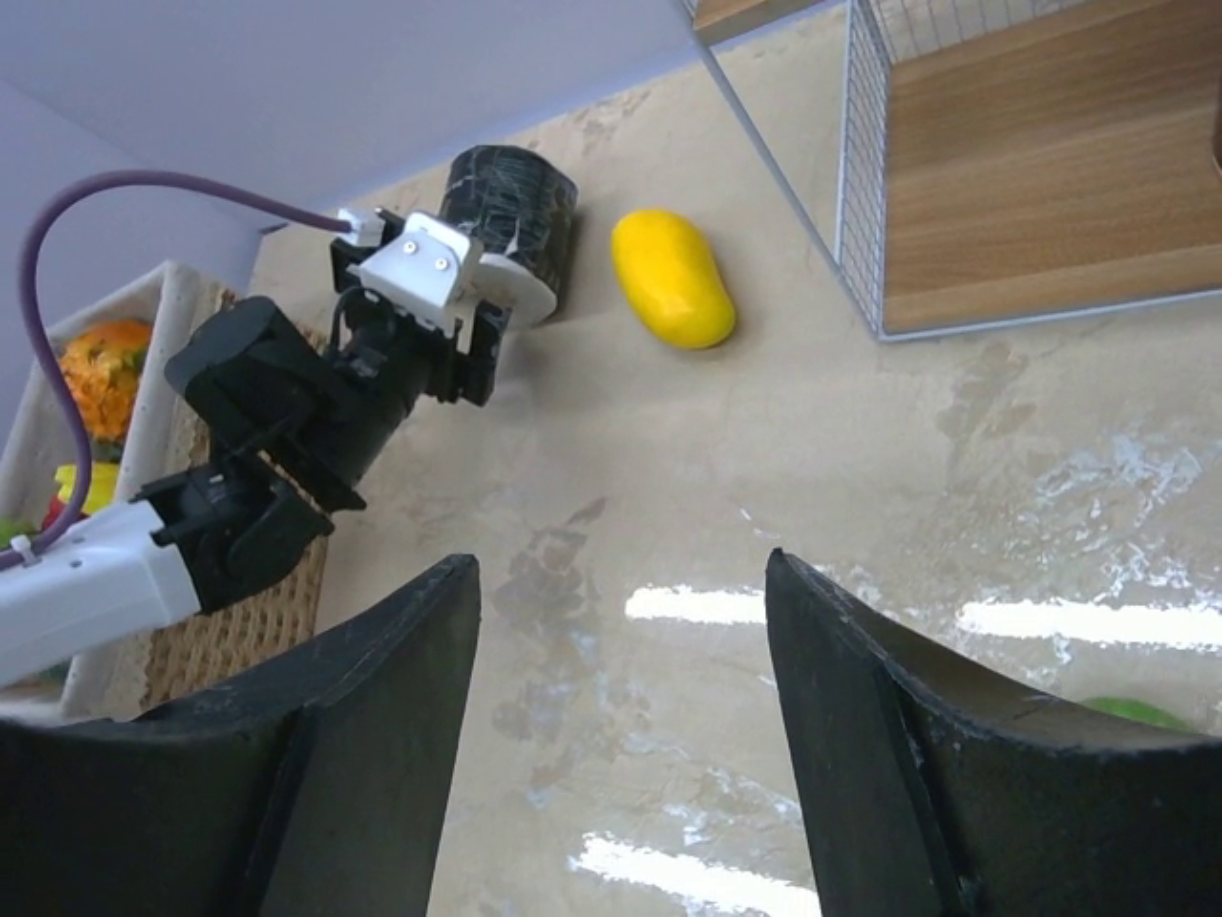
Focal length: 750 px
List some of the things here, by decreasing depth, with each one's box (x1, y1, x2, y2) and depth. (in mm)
1. orange toy vegetable: [59, 319, 151, 458]; 625 mm
2. yellow plastic vegetable: [611, 210, 735, 350]; 482 mm
3. wooden tray with wire sides: [884, 0, 1222, 332]; 403 mm

